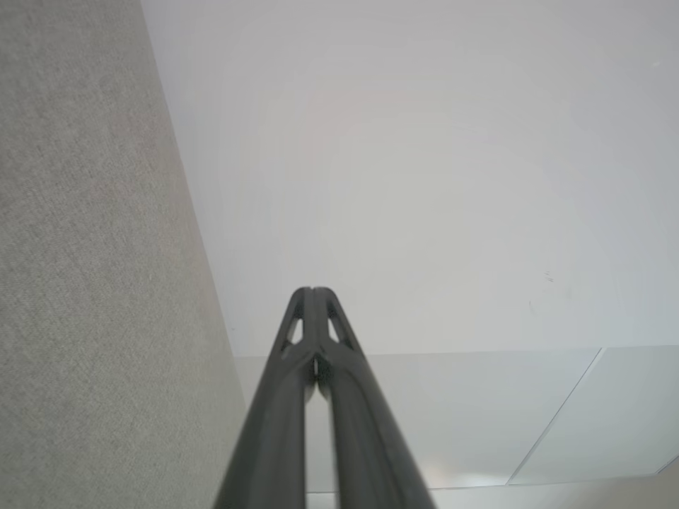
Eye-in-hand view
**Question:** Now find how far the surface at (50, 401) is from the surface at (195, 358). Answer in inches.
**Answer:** 8.2 inches.

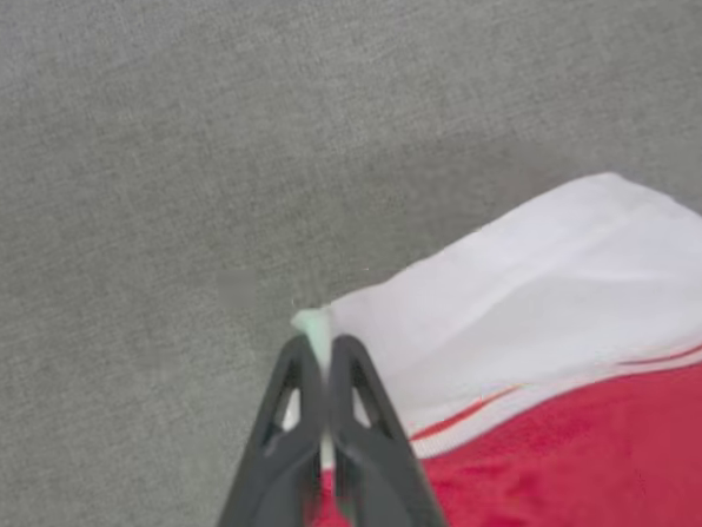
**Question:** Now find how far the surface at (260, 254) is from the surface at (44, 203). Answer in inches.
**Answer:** 3.2 inches.

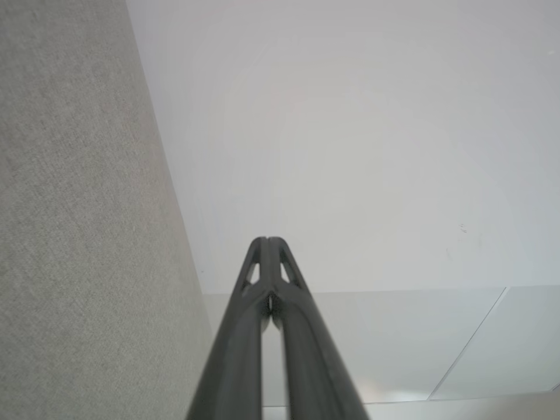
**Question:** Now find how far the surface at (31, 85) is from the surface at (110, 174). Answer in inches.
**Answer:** 3.7 inches.

